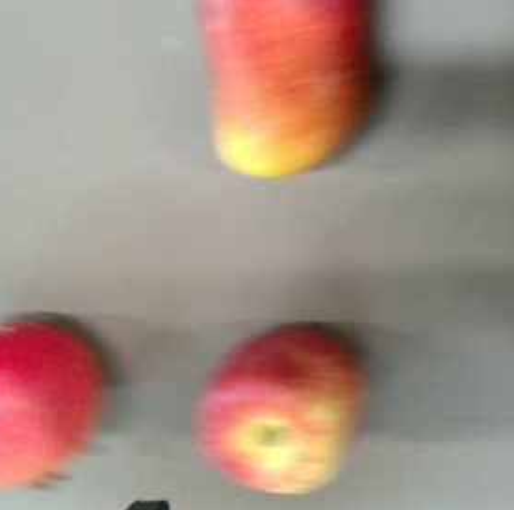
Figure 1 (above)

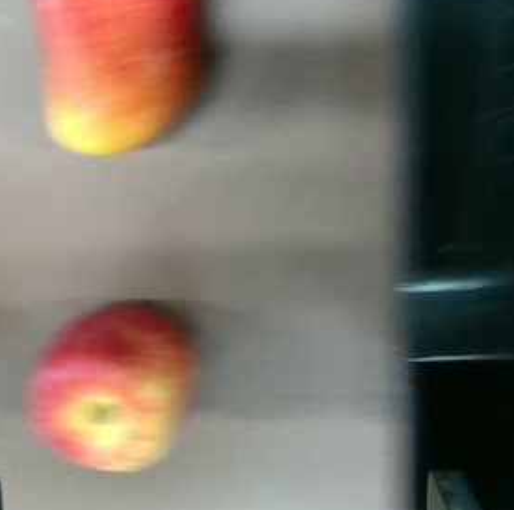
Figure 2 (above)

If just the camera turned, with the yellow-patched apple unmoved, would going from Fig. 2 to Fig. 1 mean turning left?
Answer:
yes
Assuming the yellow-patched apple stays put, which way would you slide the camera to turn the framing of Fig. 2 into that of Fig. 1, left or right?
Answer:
left
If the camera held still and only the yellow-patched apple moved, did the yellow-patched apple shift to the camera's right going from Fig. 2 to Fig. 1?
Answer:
yes
